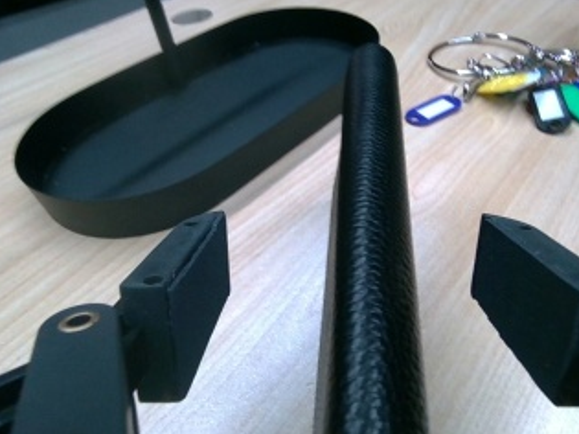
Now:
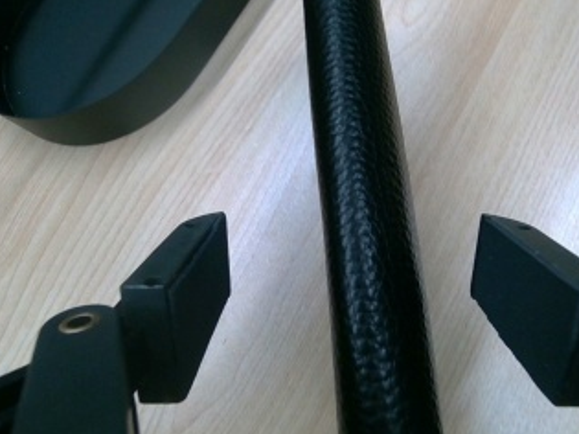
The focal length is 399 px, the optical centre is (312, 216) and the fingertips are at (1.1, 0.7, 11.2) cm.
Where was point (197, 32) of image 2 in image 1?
[234, 166]
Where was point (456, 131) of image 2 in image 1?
[456, 293]
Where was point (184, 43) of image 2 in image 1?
[219, 172]
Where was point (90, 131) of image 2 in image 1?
[107, 222]
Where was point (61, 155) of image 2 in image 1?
[69, 241]
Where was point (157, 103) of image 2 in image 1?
[176, 215]
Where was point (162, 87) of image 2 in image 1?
[188, 200]
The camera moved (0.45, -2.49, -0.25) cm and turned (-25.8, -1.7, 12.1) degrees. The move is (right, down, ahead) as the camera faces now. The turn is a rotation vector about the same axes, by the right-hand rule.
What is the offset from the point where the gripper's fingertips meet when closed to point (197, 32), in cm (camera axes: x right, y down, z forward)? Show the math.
Same point in image 1: (234, 166)
Lens distortion: small
With the camera's turn undone = (234, 166) rotated by (25.8, 1.7, -12.1) degrees = (203, -19)
Parallax in y = -19 - 32 = -51 px
Pixels from centre = -19 - 216 = -235 px
Depth = (focal length × move down - pixels from centre × move ahead) / parallax = (399 × (-2.49) - (-235) × (-0.25)) / (-51) = (-993.51 - 58.75) / (-51) = -1052.26 / (-51) = 20.6 cm
Right of the camera = (x - centre x) × depth / focal length = (197 - 312) × 20.6 / 399 = -5.9 cm
Down from the camera = (y - centre y) × depth / focal length = (32 - 216) × 20.6 / 399 = -9.5 cm
Offset = (right, down, depth) - fingertips = (-5.9, -9.5, 20.6) - (1.1, 0.7, 11.2) = (-7.0, -10.2, 9.4) cm
If I closed now, would that point be between the fingertips? no
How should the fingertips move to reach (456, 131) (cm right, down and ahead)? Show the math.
Same point in image 1: (456, 293)
Lens distortion: small
With the camera's turn undone = (456, 293) rotated by (25.8, 1.7, -12.1) degrees = (469, 76)
Parallax in y = 76 - 131 = -55 px
Pixels from centre = 76 - 216 = -140 px
Depth = (focal length × move down - pixels from centre × move ahead) / parallax = (399 × (-2.49) - (-140) × (-0.25)) / (-55) = (-993.51 - 35) / (-55) = -1028.51 / (-55) = 18.7 cm
Right of the camera = (x - centre x) × depth / focal length = (456 - 312) × 18.7 / 399 = 6.7 cm
Down from the camera = (y - centre y) × depth / focal length = (131 - 216) × 18.7 / 399 = -4.0 cm
Offset = (right, down, depth) - fingertips = (6.7, -4.0, 18.7) - (1.1, 0.7, 11.2) = (5.6, -4.7, 7.5) cm
If I closed now, would that point be between the fingertips? no
